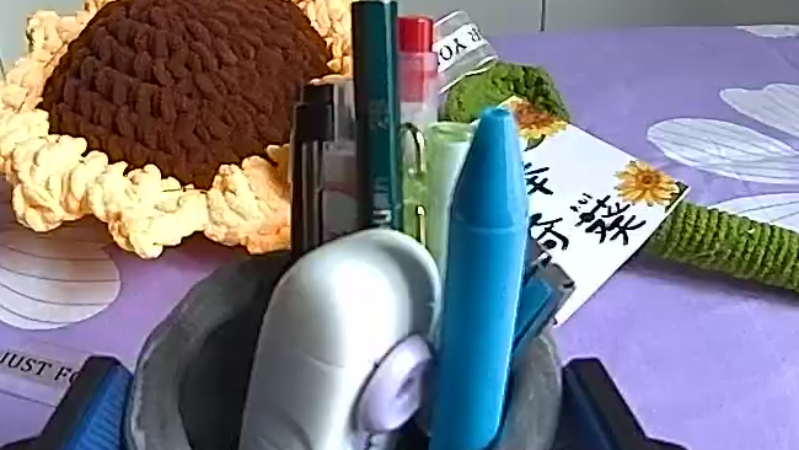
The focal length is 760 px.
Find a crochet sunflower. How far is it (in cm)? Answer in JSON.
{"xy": [178, 101], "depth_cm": 29.2}
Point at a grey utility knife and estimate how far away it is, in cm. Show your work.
Pixel: (338, 359)
Edges: (255, 355), (421, 390)
Size in the image = √((421 - 255)² + (390 - 355)²) = 170 px
Actual size ≈ 2.4 cm
Distance = focal length × actual size / size in the image = 760 × 2.4 / 170 = 10.7 cm
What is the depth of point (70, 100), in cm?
30.2
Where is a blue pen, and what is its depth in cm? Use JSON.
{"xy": [480, 285], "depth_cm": 9.0}
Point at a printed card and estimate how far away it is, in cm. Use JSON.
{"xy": [584, 218], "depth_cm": 26.5}
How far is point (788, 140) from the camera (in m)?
0.355
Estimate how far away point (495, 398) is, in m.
0.099
